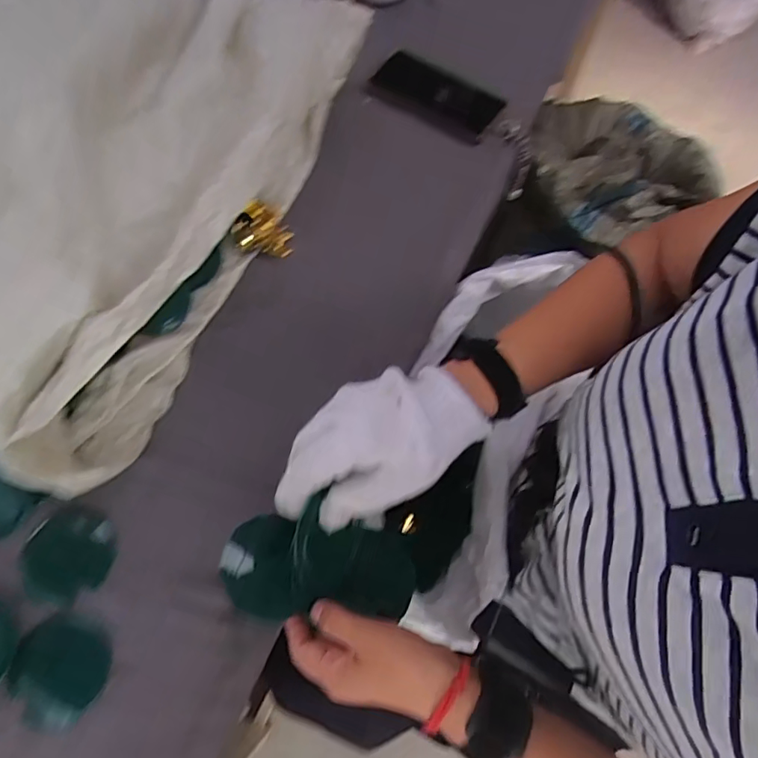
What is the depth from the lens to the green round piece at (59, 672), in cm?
41.0
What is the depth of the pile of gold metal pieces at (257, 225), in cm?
53.9
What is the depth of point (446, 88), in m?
0.568
